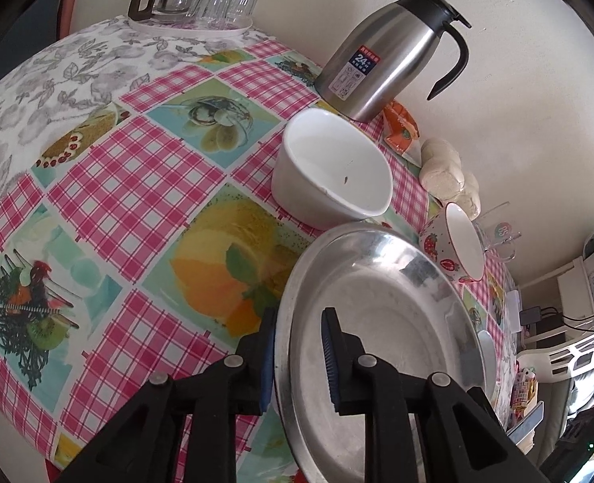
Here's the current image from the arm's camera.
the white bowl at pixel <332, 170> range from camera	10 inches.
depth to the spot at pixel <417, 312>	8 inches.
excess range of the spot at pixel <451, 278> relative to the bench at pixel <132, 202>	4 inches.
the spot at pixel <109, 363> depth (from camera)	4 inches.
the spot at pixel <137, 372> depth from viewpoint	5 inches.
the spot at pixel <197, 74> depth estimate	10 inches.
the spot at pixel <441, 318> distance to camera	8 inches.
